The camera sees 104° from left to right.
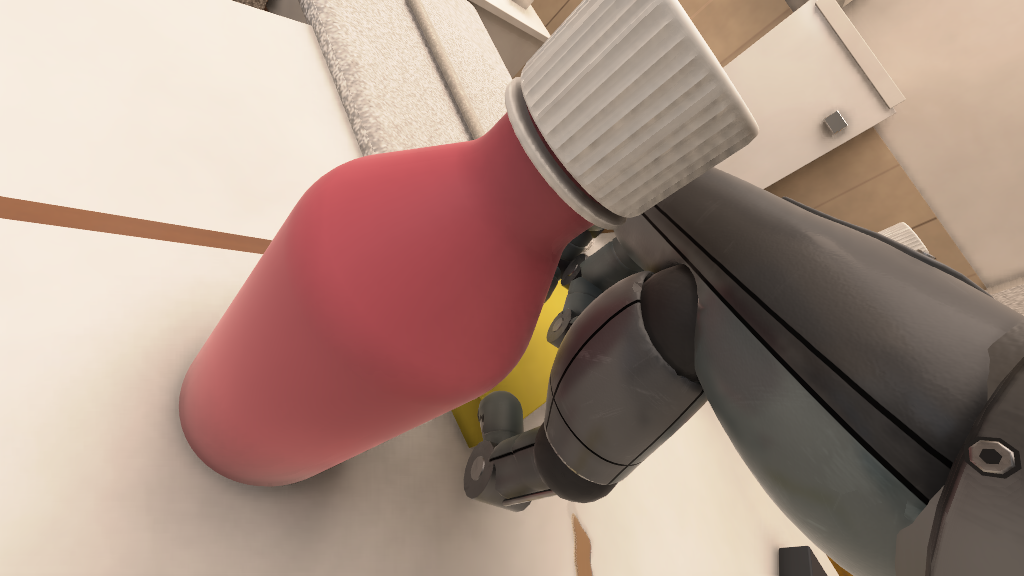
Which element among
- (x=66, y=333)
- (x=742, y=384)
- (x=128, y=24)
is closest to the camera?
(x=742, y=384)

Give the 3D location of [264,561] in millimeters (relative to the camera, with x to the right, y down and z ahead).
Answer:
(-79, 87, 128)

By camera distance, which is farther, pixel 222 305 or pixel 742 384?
pixel 222 305

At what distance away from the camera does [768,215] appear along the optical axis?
79 millimetres

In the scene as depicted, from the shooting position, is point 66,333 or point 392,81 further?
point 392,81

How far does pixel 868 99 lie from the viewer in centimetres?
124.5

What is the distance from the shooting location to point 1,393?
0.351ft

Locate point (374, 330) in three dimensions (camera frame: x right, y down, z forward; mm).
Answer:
(-24, 8, 71)

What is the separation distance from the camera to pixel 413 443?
0.182 meters

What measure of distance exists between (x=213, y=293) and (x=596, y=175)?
6.26 inches

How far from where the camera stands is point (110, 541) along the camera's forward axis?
108mm

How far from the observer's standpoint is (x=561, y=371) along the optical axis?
102 mm

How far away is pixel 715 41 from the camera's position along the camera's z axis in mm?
1566

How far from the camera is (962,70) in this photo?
1.262m

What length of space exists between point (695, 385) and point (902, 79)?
190.8 cm

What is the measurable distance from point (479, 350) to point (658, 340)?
0.038 metres

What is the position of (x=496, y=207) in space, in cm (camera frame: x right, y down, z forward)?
(-0.3, -1.4, 6.9)

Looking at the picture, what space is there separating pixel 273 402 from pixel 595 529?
21.2 cm

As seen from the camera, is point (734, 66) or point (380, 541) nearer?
point (380, 541)

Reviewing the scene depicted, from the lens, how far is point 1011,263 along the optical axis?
1305mm

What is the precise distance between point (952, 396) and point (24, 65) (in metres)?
0.264

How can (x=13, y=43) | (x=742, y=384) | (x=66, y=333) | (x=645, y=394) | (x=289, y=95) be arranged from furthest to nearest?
(x=289, y=95) > (x=13, y=43) > (x=66, y=333) > (x=645, y=394) > (x=742, y=384)
